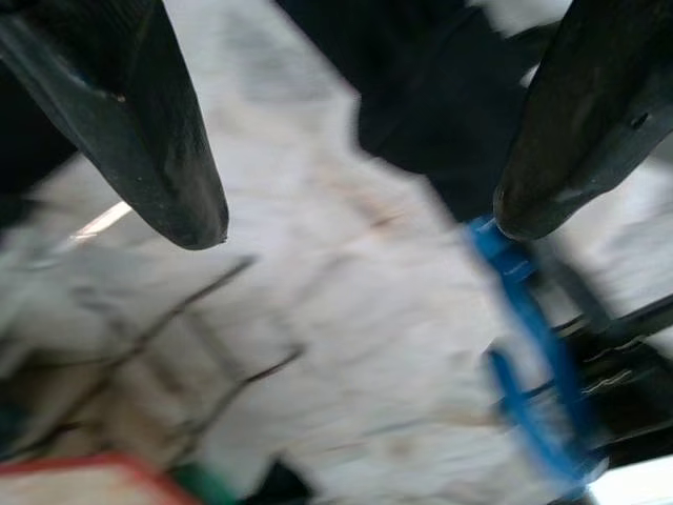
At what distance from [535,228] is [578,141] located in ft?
0.099

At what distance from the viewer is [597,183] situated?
7.2 centimetres

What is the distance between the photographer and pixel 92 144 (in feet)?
0.203

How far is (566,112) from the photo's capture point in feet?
0.228

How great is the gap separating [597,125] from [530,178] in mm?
21

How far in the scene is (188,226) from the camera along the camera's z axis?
0.082m

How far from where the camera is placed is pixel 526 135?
0.083m

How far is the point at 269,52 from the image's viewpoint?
0.809 m

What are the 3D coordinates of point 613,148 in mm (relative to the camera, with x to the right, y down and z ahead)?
(42, -15, 64)

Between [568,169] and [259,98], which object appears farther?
[259,98]

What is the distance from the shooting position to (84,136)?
6.1cm

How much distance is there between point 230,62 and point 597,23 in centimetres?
85.4

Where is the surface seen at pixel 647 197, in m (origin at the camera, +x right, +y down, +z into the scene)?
(0.618, -0.100, 0.842)

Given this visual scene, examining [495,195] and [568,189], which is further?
[495,195]

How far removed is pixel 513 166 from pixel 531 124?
1.3 cm

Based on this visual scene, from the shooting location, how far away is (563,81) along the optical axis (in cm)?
7.0

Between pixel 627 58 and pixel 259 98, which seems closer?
pixel 627 58

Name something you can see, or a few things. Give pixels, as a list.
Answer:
- blue hanger (526,315)
